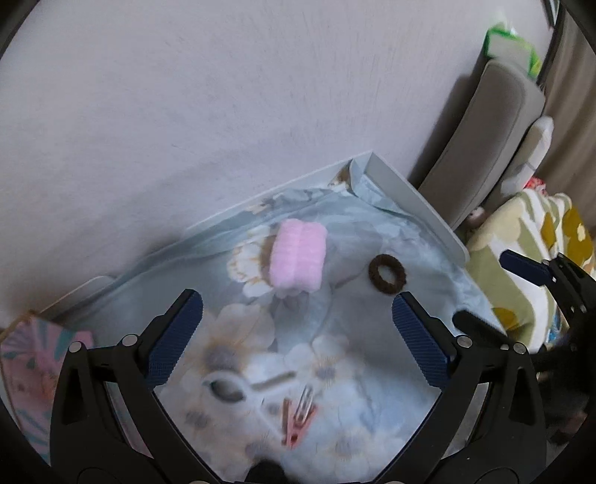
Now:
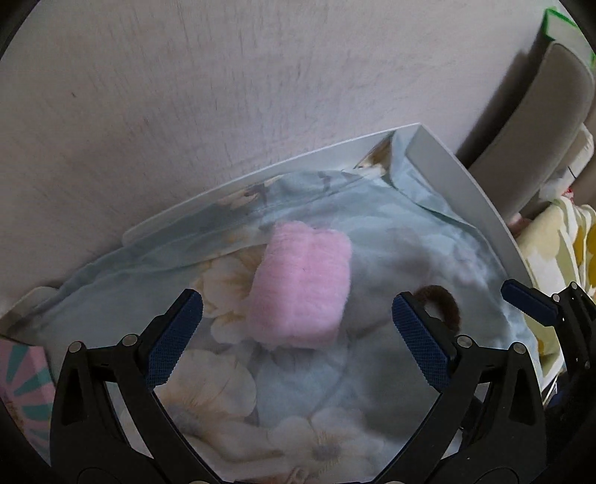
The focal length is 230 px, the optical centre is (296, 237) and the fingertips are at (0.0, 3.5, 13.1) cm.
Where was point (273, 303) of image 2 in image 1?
[281, 270]
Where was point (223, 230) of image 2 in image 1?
[248, 227]
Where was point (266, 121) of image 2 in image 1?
[273, 161]
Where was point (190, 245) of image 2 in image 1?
[226, 238]
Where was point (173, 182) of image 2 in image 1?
[217, 199]
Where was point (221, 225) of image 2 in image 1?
[246, 224]
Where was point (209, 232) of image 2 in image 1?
[239, 229]
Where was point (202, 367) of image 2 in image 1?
[236, 316]
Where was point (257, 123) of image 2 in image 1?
[268, 162]
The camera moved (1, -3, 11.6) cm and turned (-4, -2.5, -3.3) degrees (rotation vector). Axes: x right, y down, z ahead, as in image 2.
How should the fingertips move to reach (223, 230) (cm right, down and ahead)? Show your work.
Same point in image 1: (248, 227)
Lens distortion: small
Corrected for the turn = (248, 227) rotated by (4, 2.5, 3.3) degrees = (259, 209)
Shift in x = 259 − 223 = 36 px
Pixels from centre = 259 − 296 = -37 px
Depth = (focal length × move right − pixels from centre × move ahead) / shift = (230 × 1 − (-37) × 11.6) / 36 = (230 − (-429.2)) / 36 = 659.2 / 36 = 18.3 cm
Right of the camera ≈ -6.0 cm
Down from the camera ≈ -0.6 cm
From the fingertips = (right, down, depth) − fingertips = (-6.0, -0.6, 18.3) − (0.0, 3.5, 13.1) = (-6.0, -4.1, 5.2) cm
Between the fingers? no
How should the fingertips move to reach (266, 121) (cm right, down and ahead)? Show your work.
Same point in image 1: (273, 161)
Lens distortion: large, but it has little effect on this depth
Corrected for the turn = (273, 161) rotated by (4, 2.5, 3.3) degrees = (288, 142)
Shift in x = 288 − 266 = 22 px
Pixels from centre = 288 − 296 = -8 px
Depth = (focal length × move right − pixels from centre × move ahead) / shift = (230 × 1 − (-8) × 11.6) / 22 = (230 − (-92.8)) / 22 = 322.8 / 22 = 14.7 cm
Right of the camera ≈ -2.1 cm
Down from the camera ≈ -8.2 cm
From the fingertips = (right, down, depth) − fingertips = (-2.1, -8.2, 14.7) − (0.0, 3.5, 13.1) = (-2.1, -11.7, 1.6) cm
Between the fingers? no
